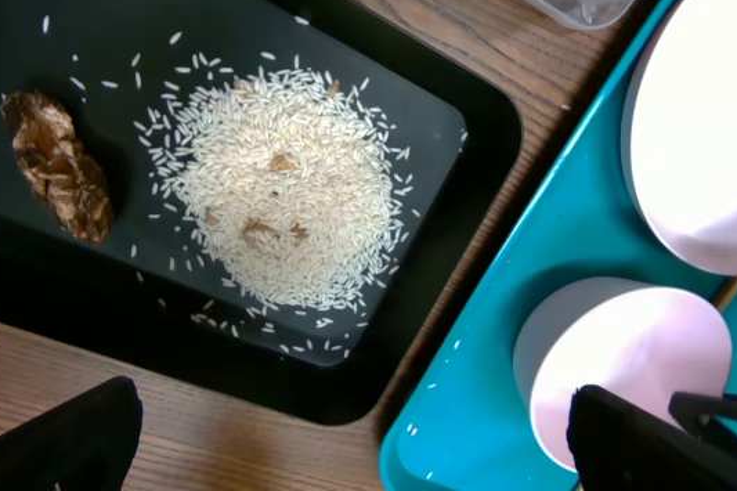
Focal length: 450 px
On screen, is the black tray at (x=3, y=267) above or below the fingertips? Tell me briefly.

In the picture, the black tray at (x=3, y=267) is above the fingertips.

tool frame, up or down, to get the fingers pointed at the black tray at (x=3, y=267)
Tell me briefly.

The gripper should go down.

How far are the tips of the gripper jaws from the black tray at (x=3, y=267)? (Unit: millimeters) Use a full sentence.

The black tray at (x=3, y=267) lies roughly 212 millimeters from the fingertips.

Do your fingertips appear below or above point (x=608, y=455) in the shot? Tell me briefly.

The fingertips appear above point (x=608, y=455) in the shot.

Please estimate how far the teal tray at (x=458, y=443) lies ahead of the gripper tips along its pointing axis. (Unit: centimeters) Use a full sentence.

The approach depth from the fingertips to the teal tray at (x=458, y=443) is about 14.0 centimeters.

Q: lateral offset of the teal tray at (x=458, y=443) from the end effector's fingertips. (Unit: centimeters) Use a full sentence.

Measured sideways from the fingers, the position of the teal tray at (x=458, y=443) is 6.8 centimeters right.

